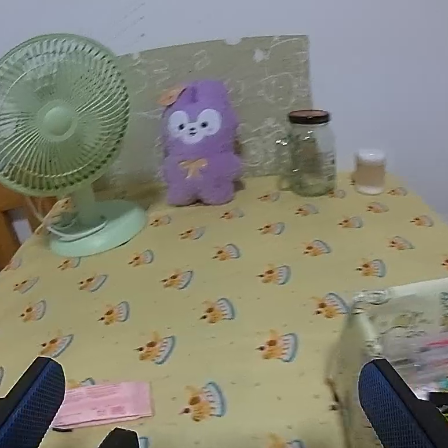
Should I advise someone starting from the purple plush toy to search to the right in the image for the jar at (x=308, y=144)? yes
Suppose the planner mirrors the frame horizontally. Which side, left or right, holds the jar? left
